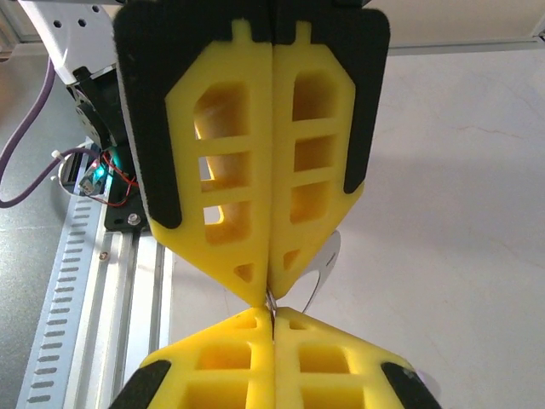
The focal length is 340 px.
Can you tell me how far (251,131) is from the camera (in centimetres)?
6.6

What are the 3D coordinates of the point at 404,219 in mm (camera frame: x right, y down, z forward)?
(159, 18, 397)

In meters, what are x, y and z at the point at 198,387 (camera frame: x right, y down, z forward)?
(-0.013, 0.032, 0.059)

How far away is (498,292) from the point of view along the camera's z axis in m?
0.350

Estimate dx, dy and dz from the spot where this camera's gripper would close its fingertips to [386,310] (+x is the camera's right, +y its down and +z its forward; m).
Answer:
(0.116, 0.074, 0.244)

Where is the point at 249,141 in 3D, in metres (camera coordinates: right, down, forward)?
(-0.004, -0.012, 0.067)

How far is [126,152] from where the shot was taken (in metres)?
0.362

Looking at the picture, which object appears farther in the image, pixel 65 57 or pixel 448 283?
pixel 448 283

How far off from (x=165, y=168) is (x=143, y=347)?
30.5 cm

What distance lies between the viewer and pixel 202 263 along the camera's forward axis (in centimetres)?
7.4

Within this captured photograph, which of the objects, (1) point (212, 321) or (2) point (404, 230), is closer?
(1) point (212, 321)

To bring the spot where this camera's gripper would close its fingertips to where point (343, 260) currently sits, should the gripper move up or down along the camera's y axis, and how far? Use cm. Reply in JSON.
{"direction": "down", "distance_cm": 2.8}

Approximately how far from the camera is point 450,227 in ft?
1.289

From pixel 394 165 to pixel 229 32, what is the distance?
0.423m

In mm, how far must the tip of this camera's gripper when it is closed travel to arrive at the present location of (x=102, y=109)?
288

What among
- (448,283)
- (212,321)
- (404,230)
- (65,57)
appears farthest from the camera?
(404,230)

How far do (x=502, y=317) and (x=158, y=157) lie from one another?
0.395 meters

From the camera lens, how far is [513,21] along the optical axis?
2.200 ft

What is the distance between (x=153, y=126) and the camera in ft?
0.193

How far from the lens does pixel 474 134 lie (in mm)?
479

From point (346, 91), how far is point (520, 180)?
478 millimetres

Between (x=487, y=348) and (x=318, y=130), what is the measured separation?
0.352 metres

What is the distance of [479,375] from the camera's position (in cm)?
30.6

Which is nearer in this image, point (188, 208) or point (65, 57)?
point (188, 208)

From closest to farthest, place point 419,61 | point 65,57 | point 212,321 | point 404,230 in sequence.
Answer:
point 65,57
point 212,321
point 404,230
point 419,61

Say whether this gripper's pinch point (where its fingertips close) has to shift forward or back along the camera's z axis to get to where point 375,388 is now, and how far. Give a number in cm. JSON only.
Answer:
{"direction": "back", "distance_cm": 3.7}

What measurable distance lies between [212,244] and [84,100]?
0.989ft
